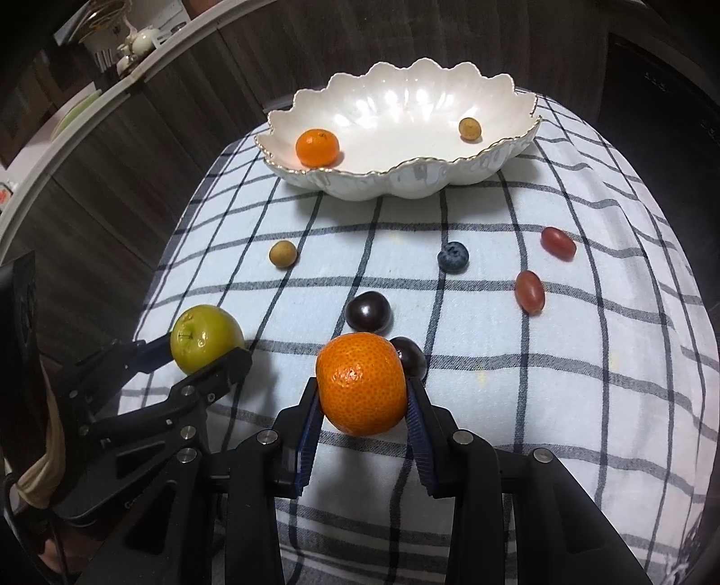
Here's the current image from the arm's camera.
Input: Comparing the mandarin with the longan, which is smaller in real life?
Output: longan
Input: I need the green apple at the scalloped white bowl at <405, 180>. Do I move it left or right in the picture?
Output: right
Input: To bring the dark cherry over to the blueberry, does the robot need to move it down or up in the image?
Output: up
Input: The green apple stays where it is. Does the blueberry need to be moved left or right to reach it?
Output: left
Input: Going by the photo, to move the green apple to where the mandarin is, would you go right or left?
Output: right
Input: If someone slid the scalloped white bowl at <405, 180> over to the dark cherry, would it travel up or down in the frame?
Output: down
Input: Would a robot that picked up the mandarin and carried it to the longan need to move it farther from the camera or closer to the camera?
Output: farther
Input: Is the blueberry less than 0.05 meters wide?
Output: Yes
